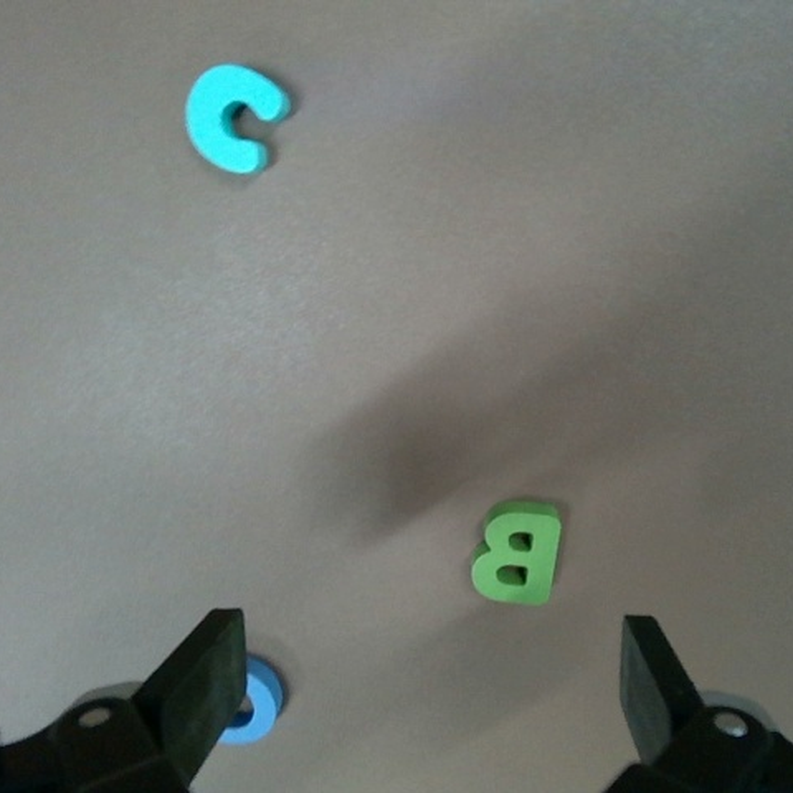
Measured across, the chunky green letter comes to 2.3 centimetres.
